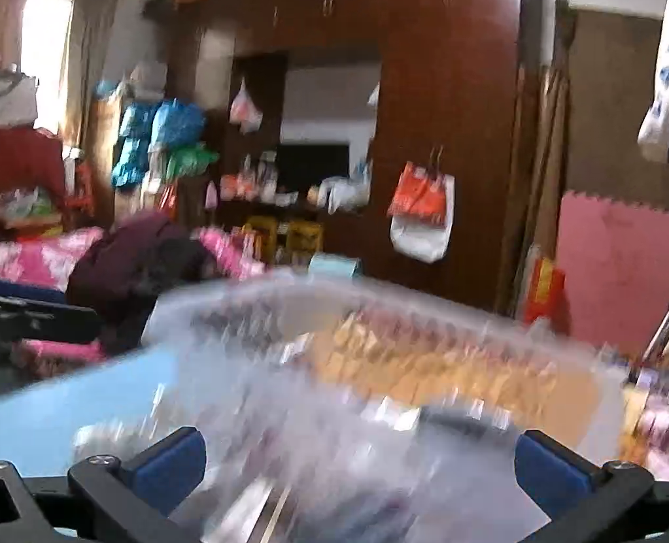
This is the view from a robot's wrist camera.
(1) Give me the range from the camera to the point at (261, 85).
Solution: 332.3 centimeters.
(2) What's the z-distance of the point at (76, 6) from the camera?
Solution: 304.3 centimeters.
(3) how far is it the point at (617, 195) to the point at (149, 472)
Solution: 285.7 centimeters.
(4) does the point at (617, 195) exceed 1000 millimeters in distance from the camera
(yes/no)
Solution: Yes.
